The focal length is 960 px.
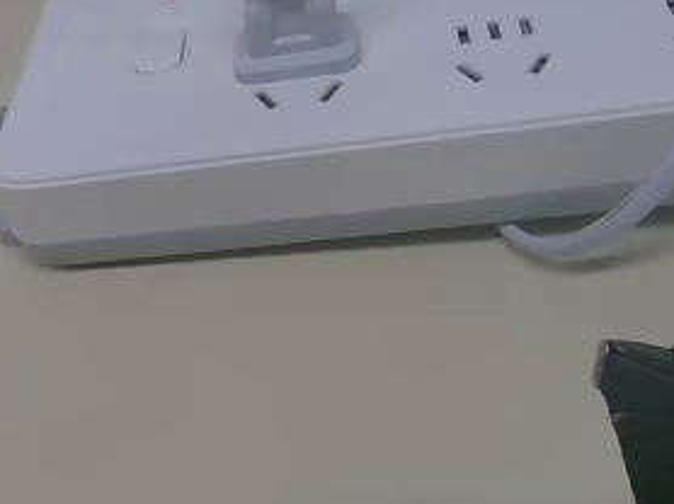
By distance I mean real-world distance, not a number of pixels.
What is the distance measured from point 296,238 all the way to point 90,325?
1.86 inches

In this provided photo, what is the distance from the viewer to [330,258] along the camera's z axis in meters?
0.204

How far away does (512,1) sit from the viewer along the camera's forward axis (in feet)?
0.715

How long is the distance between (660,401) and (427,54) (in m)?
0.128

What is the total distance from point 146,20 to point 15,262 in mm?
69

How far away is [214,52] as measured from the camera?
21.8 cm

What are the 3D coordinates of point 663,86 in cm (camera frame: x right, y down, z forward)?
(6.0, -3.1, 19.0)

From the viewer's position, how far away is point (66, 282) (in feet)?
0.672

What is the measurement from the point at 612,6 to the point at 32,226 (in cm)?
13.2

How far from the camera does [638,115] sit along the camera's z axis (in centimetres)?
18.8

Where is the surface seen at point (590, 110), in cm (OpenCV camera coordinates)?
(4.6, -2.6, 18.8)

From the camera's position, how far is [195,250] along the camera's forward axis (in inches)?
8.19

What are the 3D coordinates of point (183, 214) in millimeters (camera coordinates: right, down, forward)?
(-33, -8, 201)

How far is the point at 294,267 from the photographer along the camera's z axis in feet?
0.664

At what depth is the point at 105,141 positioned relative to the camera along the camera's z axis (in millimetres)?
201

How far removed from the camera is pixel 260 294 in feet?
0.647

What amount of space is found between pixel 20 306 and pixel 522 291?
0.104m
